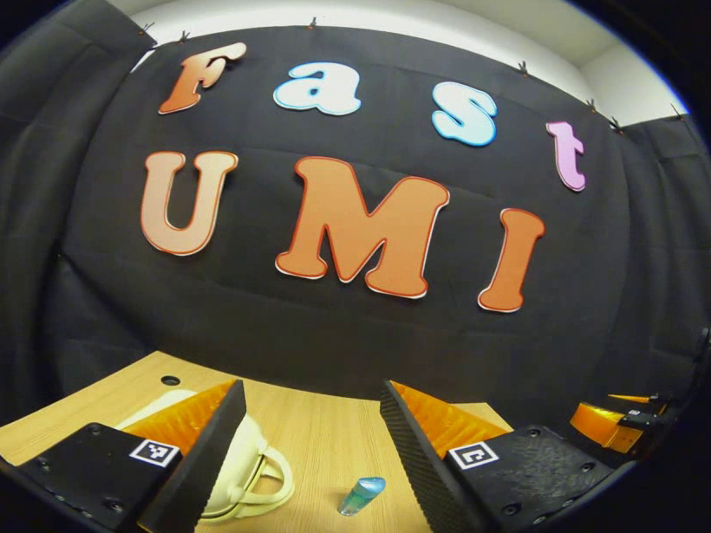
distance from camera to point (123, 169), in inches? 22.5 in, roughly.
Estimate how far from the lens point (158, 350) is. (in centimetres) Looks like 71.0 cm.
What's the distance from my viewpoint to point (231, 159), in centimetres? Estimated at 58.5 cm.
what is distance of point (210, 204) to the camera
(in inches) Depth: 23.7 in.
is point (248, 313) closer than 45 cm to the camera No
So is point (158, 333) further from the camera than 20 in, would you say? Yes
